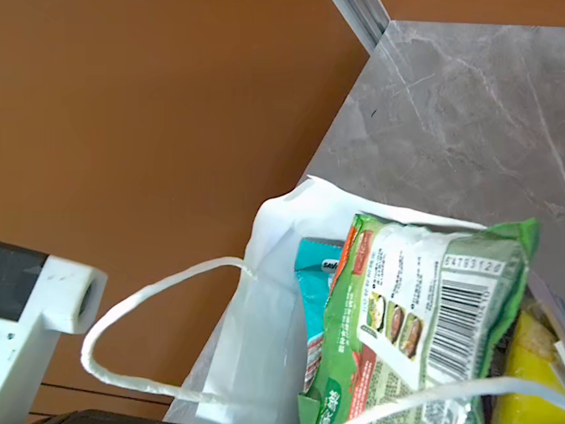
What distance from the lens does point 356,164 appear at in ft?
1.992

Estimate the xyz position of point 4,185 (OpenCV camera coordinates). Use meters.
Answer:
(-0.271, -0.022, 0.504)

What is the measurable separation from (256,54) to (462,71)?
0.274 meters

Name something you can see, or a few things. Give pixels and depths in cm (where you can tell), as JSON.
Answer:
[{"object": "cord handle", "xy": [429, 394]}, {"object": "green packet", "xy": [415, 344], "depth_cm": 17.6}, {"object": "teal packet", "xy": [314, 291], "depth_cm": 27.1}]

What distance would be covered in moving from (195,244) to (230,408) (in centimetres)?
41.8

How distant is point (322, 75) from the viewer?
0.683 metres

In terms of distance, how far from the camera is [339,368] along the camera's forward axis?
0.222 m

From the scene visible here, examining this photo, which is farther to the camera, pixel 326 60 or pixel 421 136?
pixel 326 60

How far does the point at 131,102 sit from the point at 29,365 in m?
0.374

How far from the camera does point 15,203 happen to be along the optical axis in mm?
513

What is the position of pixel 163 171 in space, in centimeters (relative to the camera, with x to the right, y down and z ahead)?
(-14.0, -4.5, 58.8)

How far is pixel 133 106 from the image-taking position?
1.803 ft

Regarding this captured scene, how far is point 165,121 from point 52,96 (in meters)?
0.114

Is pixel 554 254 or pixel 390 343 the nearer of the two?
pixel 390 343

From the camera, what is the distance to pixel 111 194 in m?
0.561

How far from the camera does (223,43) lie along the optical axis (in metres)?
0.587

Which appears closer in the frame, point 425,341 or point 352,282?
point 425,341

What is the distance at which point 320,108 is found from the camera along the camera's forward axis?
697 mm
